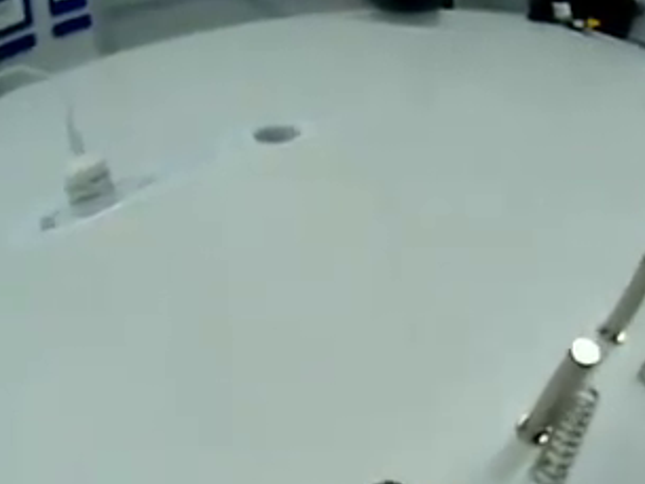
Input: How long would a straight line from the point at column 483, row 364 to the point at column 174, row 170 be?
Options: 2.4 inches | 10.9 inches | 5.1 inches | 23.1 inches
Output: 10.9 inches
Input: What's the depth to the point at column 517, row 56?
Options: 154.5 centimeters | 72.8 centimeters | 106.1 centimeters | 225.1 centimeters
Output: 72.8 centimeters
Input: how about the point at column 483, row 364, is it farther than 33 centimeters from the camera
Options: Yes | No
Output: No
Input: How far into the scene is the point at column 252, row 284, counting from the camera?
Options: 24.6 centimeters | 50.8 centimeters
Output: 24.6 centimeters
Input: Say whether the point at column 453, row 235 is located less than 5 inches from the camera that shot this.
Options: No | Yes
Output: No
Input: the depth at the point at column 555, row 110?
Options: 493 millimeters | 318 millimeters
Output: 493 millimeters
